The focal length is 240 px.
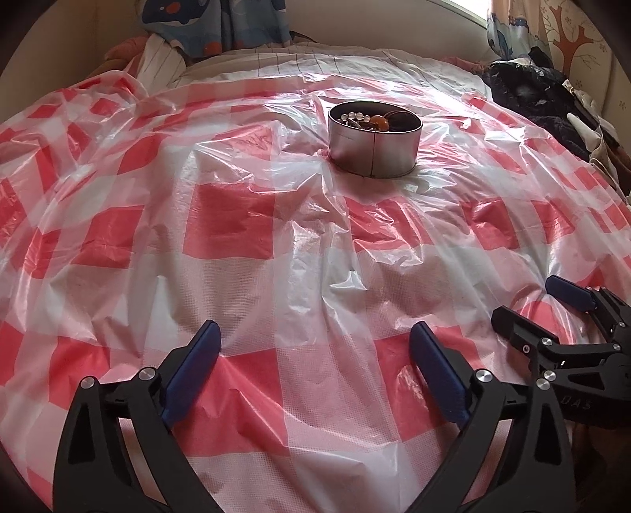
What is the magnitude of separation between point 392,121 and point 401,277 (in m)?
0.20

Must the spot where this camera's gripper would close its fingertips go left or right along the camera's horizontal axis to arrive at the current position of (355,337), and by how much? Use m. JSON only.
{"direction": "right", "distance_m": 0.021}

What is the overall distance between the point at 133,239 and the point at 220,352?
4.12 inches

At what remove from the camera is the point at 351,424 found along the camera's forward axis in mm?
86

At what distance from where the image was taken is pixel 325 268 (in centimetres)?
13.5

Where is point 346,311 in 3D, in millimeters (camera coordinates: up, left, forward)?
(-27, -17, 121)

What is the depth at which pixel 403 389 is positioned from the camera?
0.10 meters

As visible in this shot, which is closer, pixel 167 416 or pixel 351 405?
pixel 167 416

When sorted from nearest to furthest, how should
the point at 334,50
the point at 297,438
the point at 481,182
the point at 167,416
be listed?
1. the point at 167,416
2. the point at 297,438
3. the point at 481,182
4. the point at 334,50

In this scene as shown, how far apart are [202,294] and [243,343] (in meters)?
0.04

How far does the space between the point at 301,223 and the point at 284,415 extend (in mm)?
110

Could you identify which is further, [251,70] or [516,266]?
[251,70]

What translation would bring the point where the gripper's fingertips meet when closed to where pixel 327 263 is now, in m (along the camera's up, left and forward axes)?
(0.031, -0.008, 0.007)

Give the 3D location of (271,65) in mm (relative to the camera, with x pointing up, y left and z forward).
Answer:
(541, 117, 526)

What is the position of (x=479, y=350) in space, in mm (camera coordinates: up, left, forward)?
(-54, -96, 109)

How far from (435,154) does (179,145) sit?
26.4 centimetres

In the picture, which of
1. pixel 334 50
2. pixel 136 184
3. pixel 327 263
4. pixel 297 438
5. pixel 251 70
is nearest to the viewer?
pixel 297 438

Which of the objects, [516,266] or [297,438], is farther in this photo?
[516,266]

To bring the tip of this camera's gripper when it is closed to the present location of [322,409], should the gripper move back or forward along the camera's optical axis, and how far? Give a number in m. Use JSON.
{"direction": "back", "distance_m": 0.040}

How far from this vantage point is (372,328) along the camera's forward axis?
0.384ft

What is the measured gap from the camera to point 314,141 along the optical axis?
24.4cm

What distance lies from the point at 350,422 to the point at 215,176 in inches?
6.55

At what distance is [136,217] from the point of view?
5.68 inches

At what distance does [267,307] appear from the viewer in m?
0.12

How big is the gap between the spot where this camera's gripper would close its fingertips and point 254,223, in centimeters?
6.7

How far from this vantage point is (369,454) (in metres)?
0.08

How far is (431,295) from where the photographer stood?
13.0 cm
